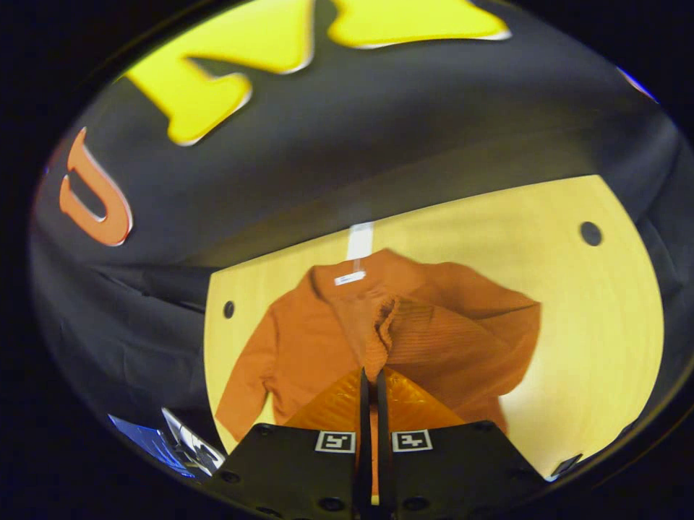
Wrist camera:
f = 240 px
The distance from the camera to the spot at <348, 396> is 10.1 cm.
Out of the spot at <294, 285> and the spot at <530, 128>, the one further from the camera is the spot at <294, 285>.
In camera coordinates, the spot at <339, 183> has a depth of 30.6 cm.
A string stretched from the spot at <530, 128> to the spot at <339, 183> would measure 29.0 cm.
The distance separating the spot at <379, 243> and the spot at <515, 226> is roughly 26.6 cm.
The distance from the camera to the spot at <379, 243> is 44.9 cm.
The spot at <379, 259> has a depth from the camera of 41.0 cm.
